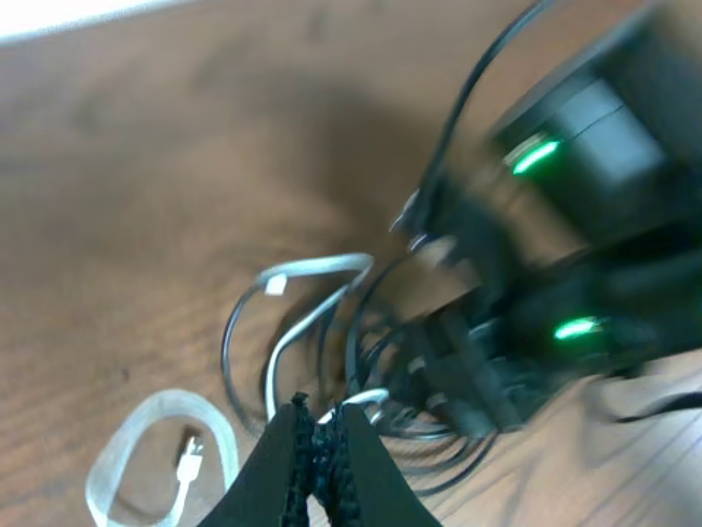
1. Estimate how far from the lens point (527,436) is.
40 cm
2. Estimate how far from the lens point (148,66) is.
41 cm
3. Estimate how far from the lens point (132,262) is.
35 cm
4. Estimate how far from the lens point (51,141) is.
36 cm
